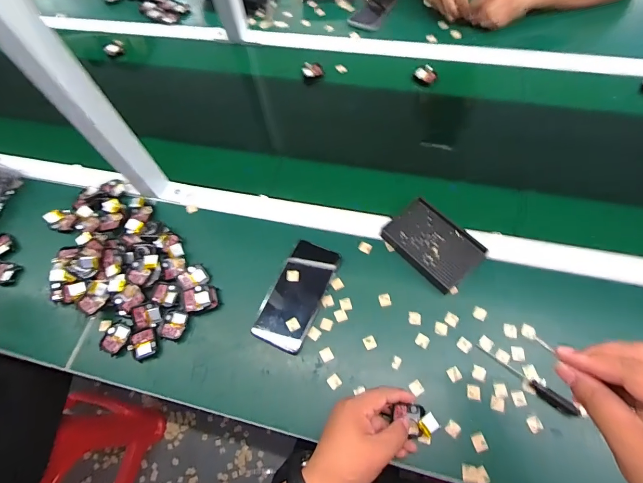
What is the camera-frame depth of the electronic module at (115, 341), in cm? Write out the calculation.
Opposite edges: (123, 323), (107, 353)
Real size across the view: about 5.0 cm
Size in the image = sqrt((123 - 107)^2 + (353 - 323)^2) = 34 px
Focal length: about 350 px
Distance from the camera = focal length * real size / size in the image = 350 * 5.0 / 34 = 51.5 cm
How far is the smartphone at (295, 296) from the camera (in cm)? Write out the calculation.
Opposite edges: (317, 245), (271, 345)
Real size across the view: about 16.4 cm
Size in the image = sqrt((317 - 271)^2 + (345 - 245)^2) = 110 px
Distance from the camera = focal length * real size / size in the image = 350 * 16.4 / 110 = 52.2 cm
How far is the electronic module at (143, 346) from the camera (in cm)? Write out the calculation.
Opposite edges: (143, 330), (143, 360)
Real size across the view: about 4.5 cm
Size in the image = 360 - 330 = 30 px
Distance from the camera = focal length * real size / size in the image = 350 * 4.5 / 30 = 52.5 cm
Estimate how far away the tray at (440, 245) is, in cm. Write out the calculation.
Opposite edges: (399, 212), (467, 274)
Real size across the view: about 14.1 cm
Size in the image = sqrt((467 - 399)^2 + (274 - 212)^2) = 92 px
Distance from the camera = focal length * real size / size in the image = 350 * 14.1 / 92 = 53.6 cm
